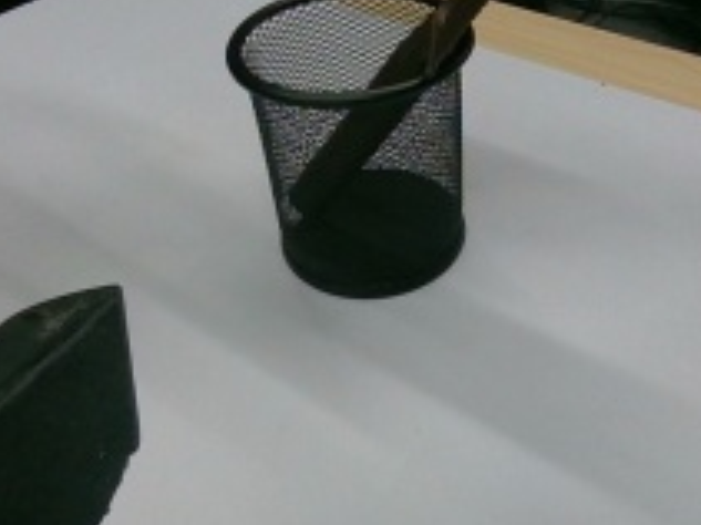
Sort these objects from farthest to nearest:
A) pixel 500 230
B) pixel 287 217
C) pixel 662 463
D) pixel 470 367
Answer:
1. pixel 500 230
2. pixel 287 217
3. pixel 470 367
4. pixel 662 463

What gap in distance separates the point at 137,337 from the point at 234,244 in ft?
0.202

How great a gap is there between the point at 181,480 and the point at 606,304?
17.5cm

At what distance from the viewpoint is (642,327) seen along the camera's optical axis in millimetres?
276

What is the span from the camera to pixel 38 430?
0.069 meters

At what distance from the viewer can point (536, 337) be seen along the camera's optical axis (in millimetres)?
279

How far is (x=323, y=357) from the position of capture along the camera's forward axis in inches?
11.21

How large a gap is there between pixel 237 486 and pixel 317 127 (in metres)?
0.125

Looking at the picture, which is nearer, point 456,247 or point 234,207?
point 456,247

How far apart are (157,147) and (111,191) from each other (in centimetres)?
3.9

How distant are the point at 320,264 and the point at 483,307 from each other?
6.9 centimetres

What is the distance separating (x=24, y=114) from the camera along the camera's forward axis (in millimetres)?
439

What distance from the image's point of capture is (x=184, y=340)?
11.77 inches

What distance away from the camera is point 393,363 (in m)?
0.278

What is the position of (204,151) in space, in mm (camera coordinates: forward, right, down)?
(394, -77, -59)

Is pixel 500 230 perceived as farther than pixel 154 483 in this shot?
Yes

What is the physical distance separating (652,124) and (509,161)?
0.083m

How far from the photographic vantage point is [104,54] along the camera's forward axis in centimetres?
48.5

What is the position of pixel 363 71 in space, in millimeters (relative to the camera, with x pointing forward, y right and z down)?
(319, 7, -84)

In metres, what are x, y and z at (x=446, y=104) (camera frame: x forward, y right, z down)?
(0.254, 0.035, -0.056)

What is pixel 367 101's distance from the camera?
0.765 feet

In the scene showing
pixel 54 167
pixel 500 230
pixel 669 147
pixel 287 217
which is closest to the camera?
pixel 287 217

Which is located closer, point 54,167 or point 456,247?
point 456,247
